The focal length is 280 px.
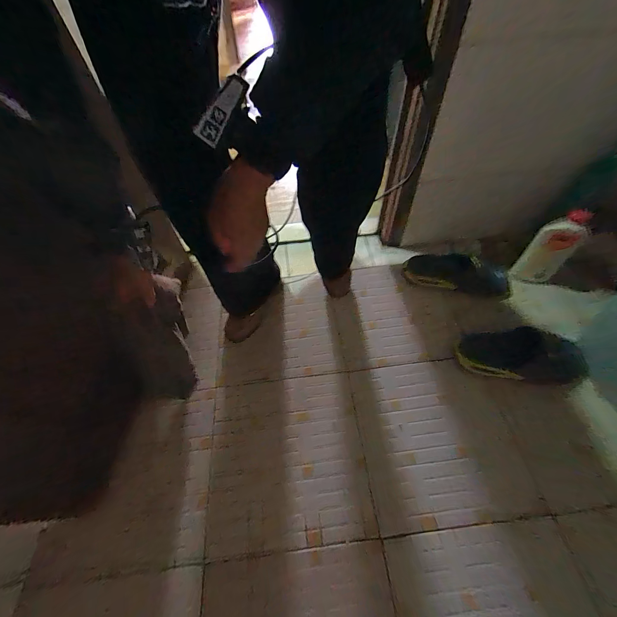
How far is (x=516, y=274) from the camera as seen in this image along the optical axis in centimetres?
71.9

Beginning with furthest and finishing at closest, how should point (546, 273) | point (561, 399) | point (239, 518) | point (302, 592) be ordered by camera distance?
point (546, 273)
point (561, 399)
point (239, 518)
point (302, 592)

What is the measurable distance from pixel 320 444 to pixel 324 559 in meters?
0.17

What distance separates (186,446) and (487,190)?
87.3 centimetres

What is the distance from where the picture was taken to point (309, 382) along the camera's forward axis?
0.62 m

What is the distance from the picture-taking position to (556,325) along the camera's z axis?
0.71m

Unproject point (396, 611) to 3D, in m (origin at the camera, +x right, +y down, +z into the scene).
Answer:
(0.130, 0.449, 0.420)

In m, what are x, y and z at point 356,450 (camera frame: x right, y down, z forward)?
(0.092, 0.271, 0.539)

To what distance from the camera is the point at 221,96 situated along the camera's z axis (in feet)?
0.87

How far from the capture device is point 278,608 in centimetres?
43.2

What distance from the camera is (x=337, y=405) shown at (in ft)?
1.93

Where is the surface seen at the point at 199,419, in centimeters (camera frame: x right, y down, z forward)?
(-22.2, 22.6, 57.6)

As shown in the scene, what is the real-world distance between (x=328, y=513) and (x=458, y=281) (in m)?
0.61

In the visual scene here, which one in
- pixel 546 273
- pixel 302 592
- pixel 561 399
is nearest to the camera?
pixel 302 592

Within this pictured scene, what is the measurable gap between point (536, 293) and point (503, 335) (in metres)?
0.20

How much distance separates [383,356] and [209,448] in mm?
407

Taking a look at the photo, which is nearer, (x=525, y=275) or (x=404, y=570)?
(x=404, y=570)

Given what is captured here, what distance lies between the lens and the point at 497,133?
62.8 cm

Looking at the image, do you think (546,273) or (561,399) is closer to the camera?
(561,399)

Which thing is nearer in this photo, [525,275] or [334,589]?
[334,589]

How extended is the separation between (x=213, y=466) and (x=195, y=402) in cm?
13.2

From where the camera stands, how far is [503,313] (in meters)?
0.69

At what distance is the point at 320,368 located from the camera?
2.092 ft
